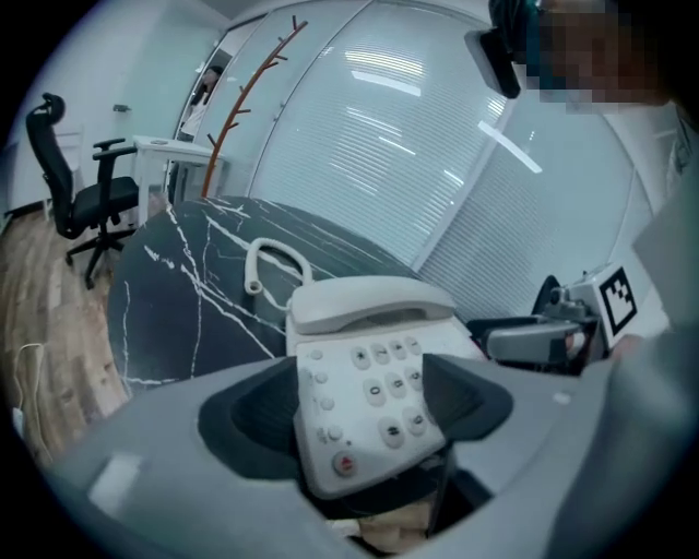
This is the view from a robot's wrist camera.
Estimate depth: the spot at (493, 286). 0.698 m
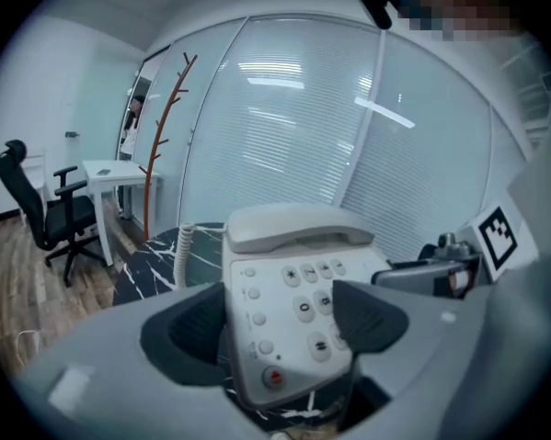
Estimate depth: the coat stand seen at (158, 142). 0.705 m
